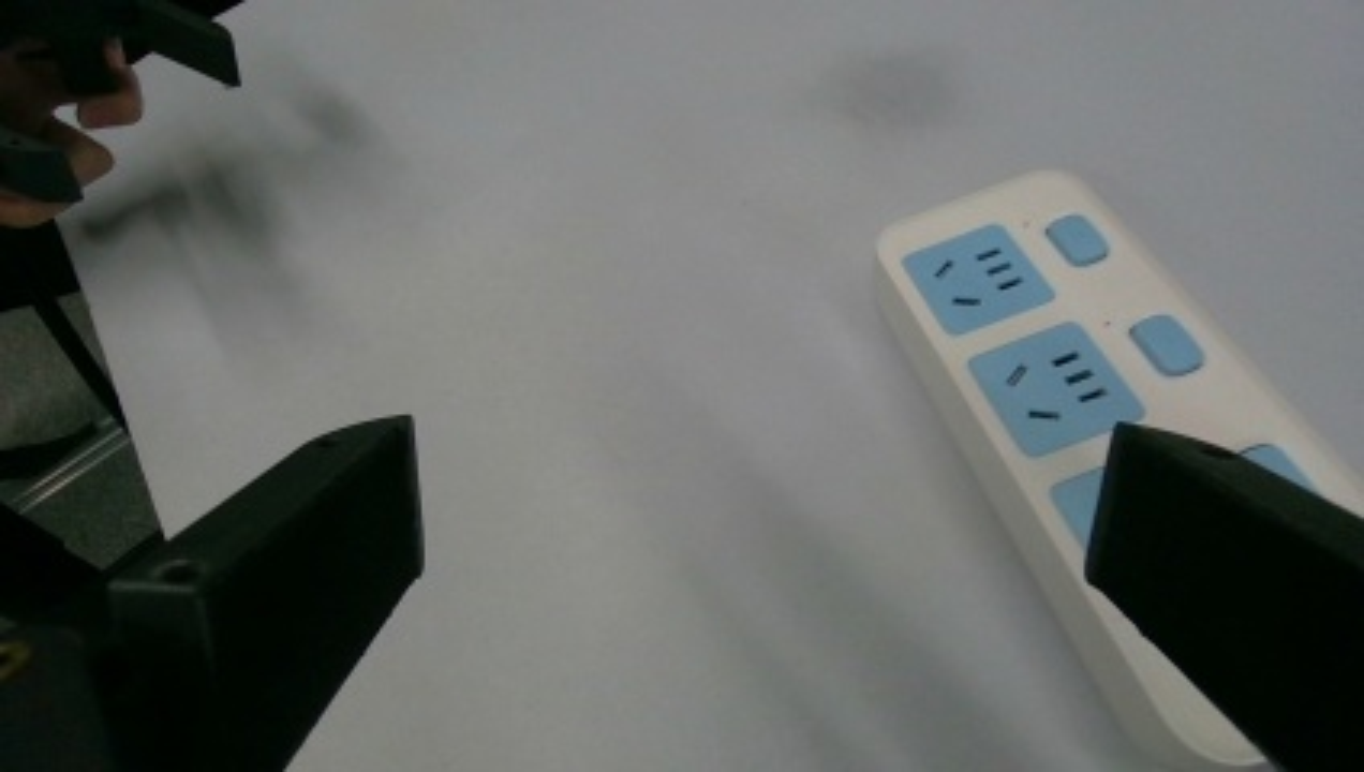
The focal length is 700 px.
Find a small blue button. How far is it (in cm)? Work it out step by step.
Pixel: (1166, 345)
Opposite edges: (1148, 319), (1187, 370)
Apparent size = √((1187 - 1148)² + (370 - 319)²) = 64 px
Actual size ≈ 1.7 cm
Distance = focal length × actual size / apparent size = 700 × 1.7 / 64 = 18.6 cm
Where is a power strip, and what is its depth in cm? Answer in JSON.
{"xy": [1059, 339], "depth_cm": 19.6}
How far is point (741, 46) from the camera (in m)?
0.337
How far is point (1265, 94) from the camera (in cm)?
25.7
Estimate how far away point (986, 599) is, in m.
0.192
